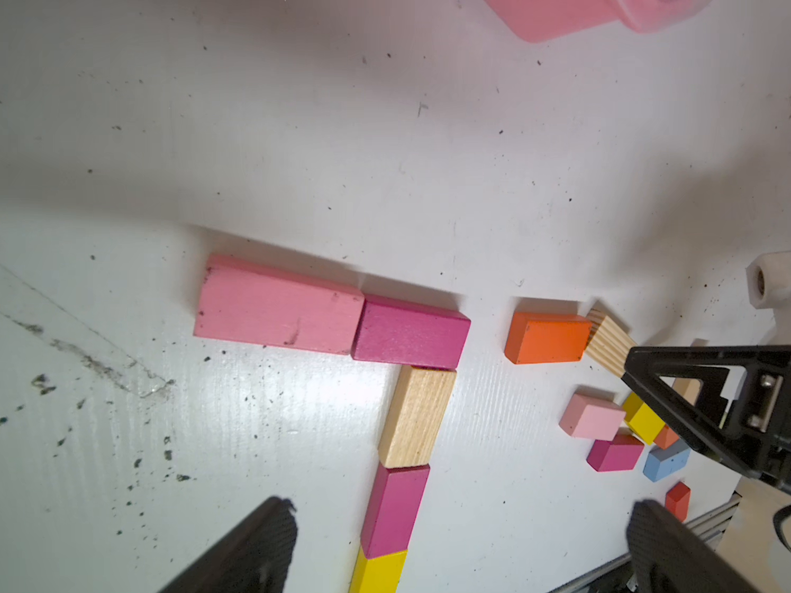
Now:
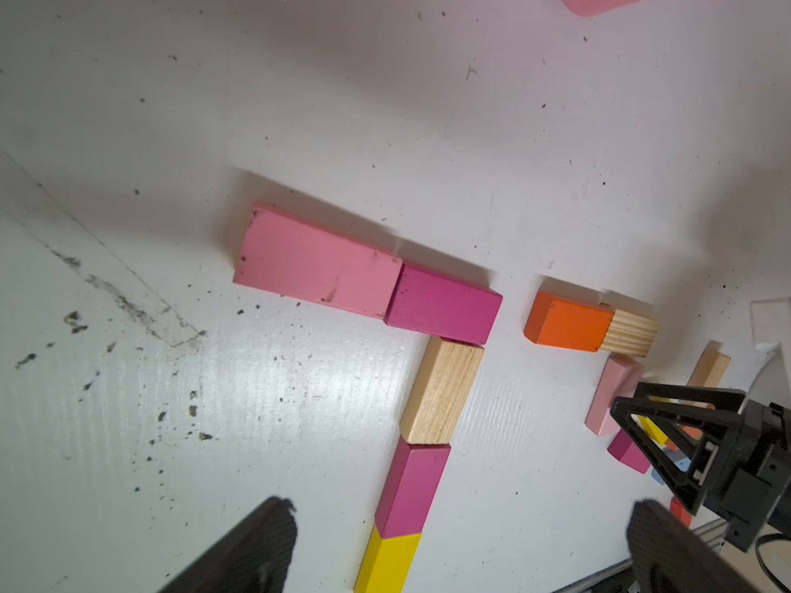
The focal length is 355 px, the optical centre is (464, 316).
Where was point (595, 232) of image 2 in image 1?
[565, 247]
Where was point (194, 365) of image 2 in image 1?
[165, 412]
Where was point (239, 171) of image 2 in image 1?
[193, 227]
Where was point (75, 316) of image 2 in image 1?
[43, 378]
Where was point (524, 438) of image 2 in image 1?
[507, 450]
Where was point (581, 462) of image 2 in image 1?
[568, 467]
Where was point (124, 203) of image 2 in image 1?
[81, 269]
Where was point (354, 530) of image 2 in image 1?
[340, 551]
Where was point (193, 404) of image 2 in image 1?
[168, 449]
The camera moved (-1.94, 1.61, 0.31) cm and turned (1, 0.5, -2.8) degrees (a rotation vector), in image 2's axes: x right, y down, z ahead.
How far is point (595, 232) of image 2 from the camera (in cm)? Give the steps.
Match in image 1: (565, 247)
Lens distortion: small
Corrected for the turn = (565, 247) rotated by (-1, -0.5, 2.8) degrees = (564, 258)
Disparity in x = 564 - 595 = -31 px
Pixels from centre = 564 - 464 = 100 px
Depth = (focal length × move right - pixels from centre × move ahead) / disparity = (355 × (-1.94) - 100 × 0.31) / (-31) = (-688.7 - 31) / (-31) = -719.7 / (-31) = 23.2 cm
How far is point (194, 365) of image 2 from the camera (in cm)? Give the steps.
Match in image 1: (165, 412)
Lens distortion: small
Corrected for the turn = (165, 412) rotated by (-1, -0.5, 2.8) degrees = (154, 404)
Disparity in x = 154 - 194 = -40 px
Pixels from centre = 154 - 464 = -310 px
Depth = (focal length × move right - pixels from centre × move ahead) / disparity = (355 × (-1.94) - (-310) × 0.31) / (-40) = (-688.7 - (-96.1)) / (-40) = -592.6 / (-40) = 14.8 cm
